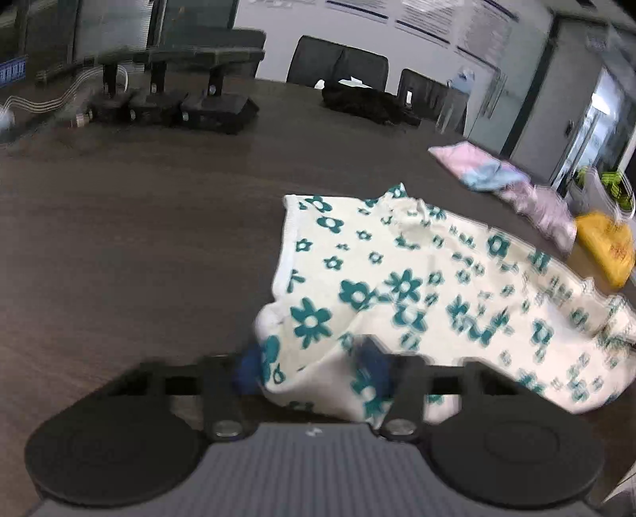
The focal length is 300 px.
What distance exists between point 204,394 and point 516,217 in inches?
23.12

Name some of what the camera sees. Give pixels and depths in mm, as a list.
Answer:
- dark wooden table (139,239): 206 mm

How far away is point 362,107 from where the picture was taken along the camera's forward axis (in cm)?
68.0

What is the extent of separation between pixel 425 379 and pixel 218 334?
0.12 metres

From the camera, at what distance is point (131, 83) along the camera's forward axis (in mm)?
587

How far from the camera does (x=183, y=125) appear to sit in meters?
0.39

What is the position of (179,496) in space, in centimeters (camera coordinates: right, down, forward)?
(-2.4, 3.9, 3.6)

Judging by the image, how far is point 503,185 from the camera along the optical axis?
1.644ft

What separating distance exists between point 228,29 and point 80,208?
1.41 m

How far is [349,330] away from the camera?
173mm

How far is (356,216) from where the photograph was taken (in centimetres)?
27.7

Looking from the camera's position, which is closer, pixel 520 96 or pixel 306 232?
pixel 306 232

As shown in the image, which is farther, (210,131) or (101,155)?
(210,131)

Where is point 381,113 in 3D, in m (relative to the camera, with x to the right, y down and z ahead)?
(0.170, -0.403, 0.685)

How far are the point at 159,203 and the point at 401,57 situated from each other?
2.98 metres

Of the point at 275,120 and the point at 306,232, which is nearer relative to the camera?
the point at 306,232

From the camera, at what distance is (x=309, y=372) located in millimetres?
140

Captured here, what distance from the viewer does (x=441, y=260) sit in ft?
0.80
